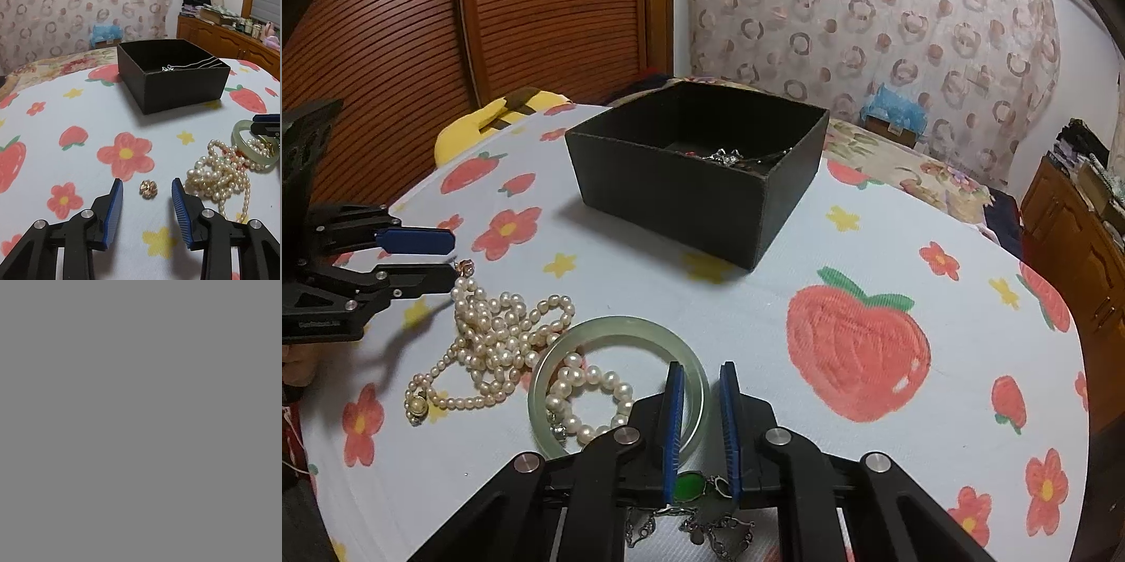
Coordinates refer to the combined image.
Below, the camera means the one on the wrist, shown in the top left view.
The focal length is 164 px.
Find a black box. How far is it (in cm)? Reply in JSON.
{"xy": [172, 78], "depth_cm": 16.9}
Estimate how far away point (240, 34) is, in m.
1.12
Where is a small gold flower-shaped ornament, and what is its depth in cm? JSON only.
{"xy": [148, 189], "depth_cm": 13.5}
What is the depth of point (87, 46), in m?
1.64
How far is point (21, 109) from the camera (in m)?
0.21
